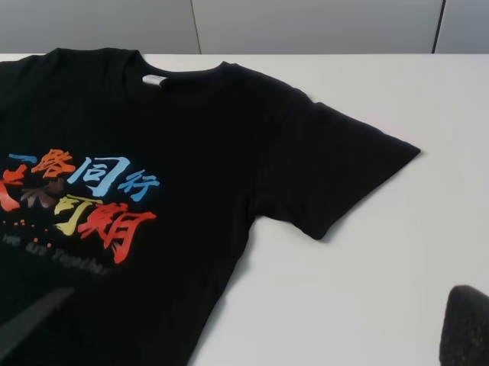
how far left or right do the fingers have to go to be in line with the shirt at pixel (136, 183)
In centimeters, please. Round it. Don't use digits.
Answer:
left: eleven centimetres
how far left or right do the fingers have to go to be in line with the red character at pixel (123, 229)
In centimeters, please. Round it. Don't use digits.
Answer:
left: twelve centimetres
How far from the camera would you say the shirt is in centimeters? Round it. Don't use digits.
Answer:
fifty centimetres
The red character at pixel (123, 229): how far in front of the fingers, along the direction the hand points in centimeters? Round it. Don't use digits.
Answer:
thirty-two centimetres
